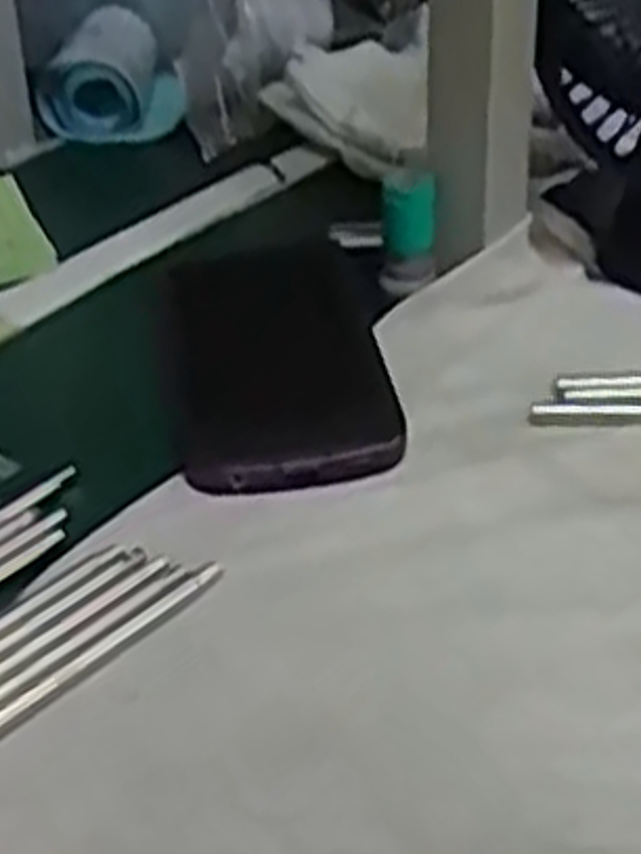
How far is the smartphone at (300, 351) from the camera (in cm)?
56.6
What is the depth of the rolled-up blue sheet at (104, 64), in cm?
79.3
